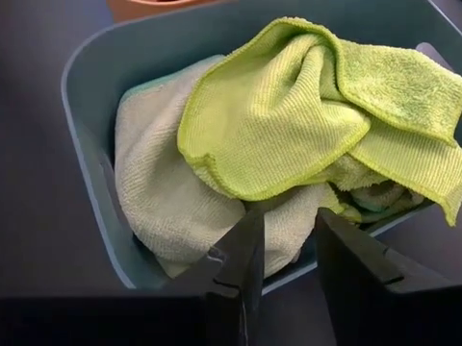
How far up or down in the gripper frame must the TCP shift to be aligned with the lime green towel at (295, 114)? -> 2.7 centimetres up
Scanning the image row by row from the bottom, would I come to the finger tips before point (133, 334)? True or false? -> False
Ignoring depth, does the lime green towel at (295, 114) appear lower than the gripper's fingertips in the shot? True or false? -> False
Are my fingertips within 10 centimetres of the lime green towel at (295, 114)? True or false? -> True
